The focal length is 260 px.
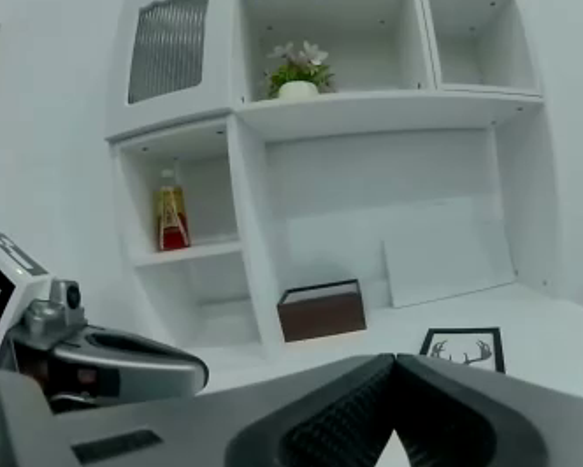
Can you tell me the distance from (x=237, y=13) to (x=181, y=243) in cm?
52.3

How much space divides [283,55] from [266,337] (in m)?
0.64

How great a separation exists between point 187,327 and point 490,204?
0.95 metres

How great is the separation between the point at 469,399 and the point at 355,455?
45 millimetres

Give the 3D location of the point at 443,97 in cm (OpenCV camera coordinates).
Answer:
(28.8, -28.6, 44.2)

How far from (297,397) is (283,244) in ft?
2.31

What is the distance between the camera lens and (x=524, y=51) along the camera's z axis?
397 mm

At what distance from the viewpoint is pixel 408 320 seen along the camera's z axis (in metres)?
0.59

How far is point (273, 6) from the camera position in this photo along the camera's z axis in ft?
1.90

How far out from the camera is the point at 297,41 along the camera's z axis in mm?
712

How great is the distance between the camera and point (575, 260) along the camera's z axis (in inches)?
23.98

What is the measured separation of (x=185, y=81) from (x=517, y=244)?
36.91 inches

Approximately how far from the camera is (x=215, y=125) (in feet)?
1.75

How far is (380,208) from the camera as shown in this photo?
0.72 metres

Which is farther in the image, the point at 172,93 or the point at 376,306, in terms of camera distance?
the point at 376,306

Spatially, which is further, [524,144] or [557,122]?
[557,122]

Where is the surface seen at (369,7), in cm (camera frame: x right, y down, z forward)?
(15.2, -59.7, 56.0)

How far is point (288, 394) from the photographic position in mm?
72

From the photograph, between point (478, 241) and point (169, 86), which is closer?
point (169, 86)

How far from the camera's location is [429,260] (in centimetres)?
67.8

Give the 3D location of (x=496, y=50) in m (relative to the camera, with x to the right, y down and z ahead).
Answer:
(0.524, -0.542, 0.503)
